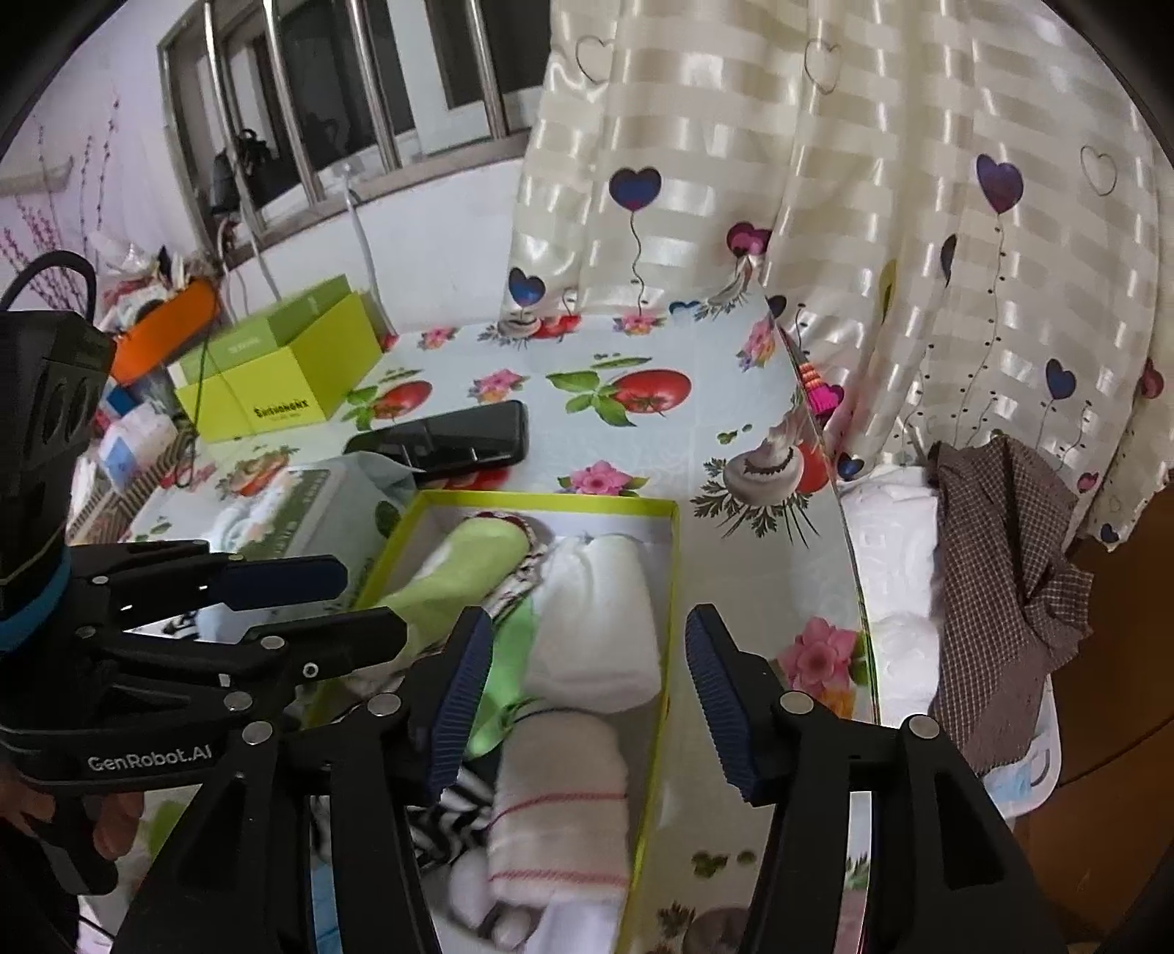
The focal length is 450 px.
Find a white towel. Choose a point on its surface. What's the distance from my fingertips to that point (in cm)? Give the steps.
Where the fingertips would meet: at (589, 623), depth ~ 12.9 cm
White towel: at (596, 654), depth ~ 15.5 cm
Ahead = object depth - fingertip depth = 15.5 - 12.9 = 2.6 cm
Right of the fingertips ~ 0.3 cm
Down from the fingertips ~ 1.9 cm
Straight-line distance = sqrt(ahead**2 + right**2 + down**2) = sqrt(2.6**2 + 0.3**2 + 1.9**2) = 3.2 cm
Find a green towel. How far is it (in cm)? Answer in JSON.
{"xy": [515, 630], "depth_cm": 17.6}
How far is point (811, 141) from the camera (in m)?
0.248
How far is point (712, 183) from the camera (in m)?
0.305
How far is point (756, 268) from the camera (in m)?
0.370
